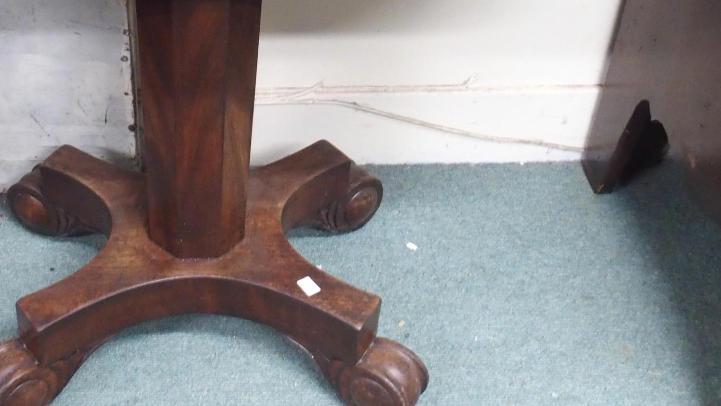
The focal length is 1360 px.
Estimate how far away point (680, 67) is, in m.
1.514
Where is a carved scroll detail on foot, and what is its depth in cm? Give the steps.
Location: (379, 381)
Edges: (324, 375), (426, 384)
Size in the image = sqrt((426 - 324)^2 + (384 - 375)^2) = 102 px
Real size ≈ 10.6 cm
Distance = focal length * real size / size in the image = 1360 * 10.6 / 102 = 141.3 cm
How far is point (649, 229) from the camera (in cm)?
165.7
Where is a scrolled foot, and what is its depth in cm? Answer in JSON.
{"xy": [18, 382], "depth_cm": 138.7}
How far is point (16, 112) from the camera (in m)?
1.659
